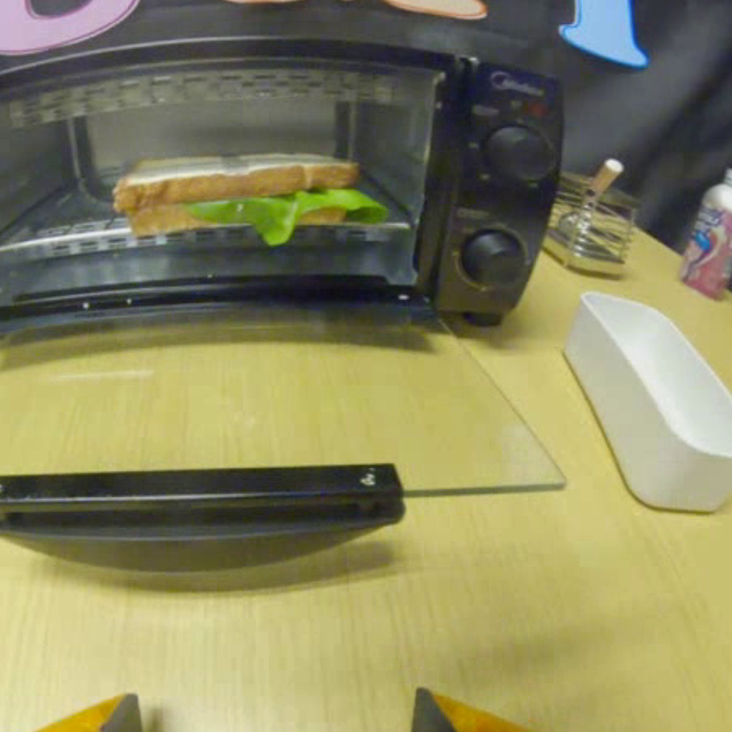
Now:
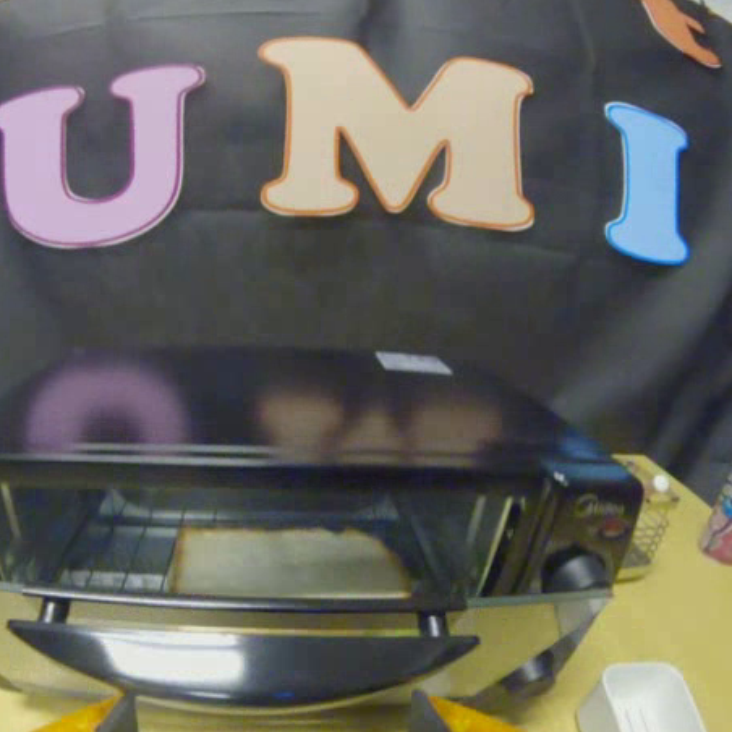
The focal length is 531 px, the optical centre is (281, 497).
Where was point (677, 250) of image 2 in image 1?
[637, 57]
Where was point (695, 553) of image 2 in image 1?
[674, 280]
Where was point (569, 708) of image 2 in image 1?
[552, 345]
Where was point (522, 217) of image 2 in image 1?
[474, 10]
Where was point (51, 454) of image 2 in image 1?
[27, 78]
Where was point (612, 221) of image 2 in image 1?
[567, 25]
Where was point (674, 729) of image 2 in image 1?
[666, 372]
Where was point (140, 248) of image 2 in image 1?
[102, 42]
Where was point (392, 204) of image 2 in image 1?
out of view
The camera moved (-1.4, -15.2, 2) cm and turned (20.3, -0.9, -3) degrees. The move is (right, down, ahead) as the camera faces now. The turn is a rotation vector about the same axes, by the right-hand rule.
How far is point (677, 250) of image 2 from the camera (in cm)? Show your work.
Same point in image 1: (637, 57)
Lens distortion: too large to triangulate
Estimated depth ≈ 55.2 cm
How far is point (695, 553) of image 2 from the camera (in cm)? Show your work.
Same point in image 1: (674, 280)
Lens distortion: too large to triangulate
Estimated depth ≈ 44.1 cm
